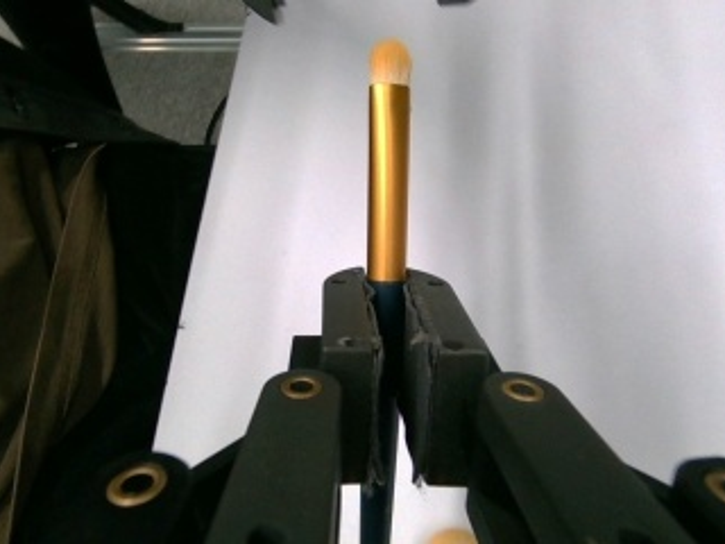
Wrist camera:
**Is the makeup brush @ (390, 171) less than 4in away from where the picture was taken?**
yep

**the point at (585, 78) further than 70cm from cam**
nope

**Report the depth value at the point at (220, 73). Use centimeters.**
107.1cm

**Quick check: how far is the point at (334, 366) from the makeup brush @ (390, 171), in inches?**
1.3in

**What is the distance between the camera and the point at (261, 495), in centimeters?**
5.0cm

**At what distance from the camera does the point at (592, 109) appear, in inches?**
10.3in

